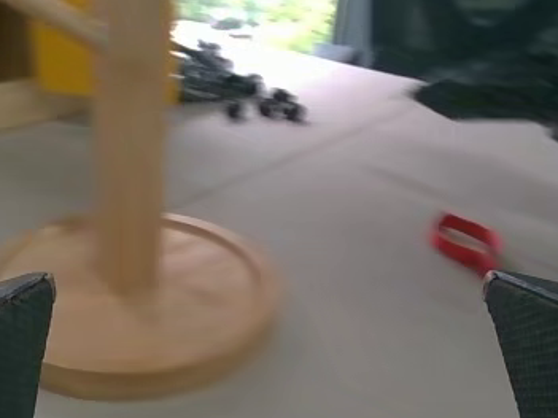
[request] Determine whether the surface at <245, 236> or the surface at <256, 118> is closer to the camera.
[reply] surface at <245, 236>
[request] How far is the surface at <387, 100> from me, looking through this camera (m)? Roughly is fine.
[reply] 0.64
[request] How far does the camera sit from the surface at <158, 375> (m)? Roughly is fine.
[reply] 0.20
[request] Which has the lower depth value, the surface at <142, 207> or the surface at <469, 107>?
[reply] surface at <142, 207>
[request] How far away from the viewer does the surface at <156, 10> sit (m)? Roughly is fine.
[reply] 0.20
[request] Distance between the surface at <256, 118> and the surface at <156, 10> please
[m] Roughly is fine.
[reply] 0.33
